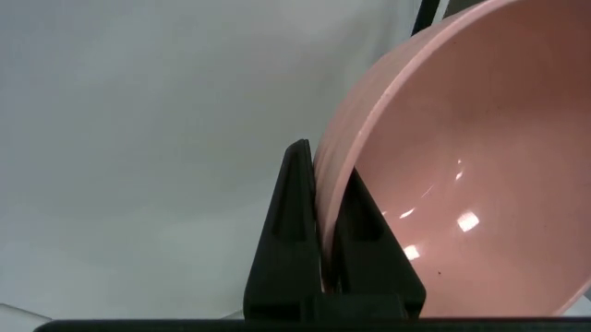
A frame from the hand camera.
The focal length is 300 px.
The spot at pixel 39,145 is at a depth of 16.0cm.
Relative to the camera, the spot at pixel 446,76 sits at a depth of 13.9cm.
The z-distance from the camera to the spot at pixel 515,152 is 16.3cm.
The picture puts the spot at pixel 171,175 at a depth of 21.5cm.
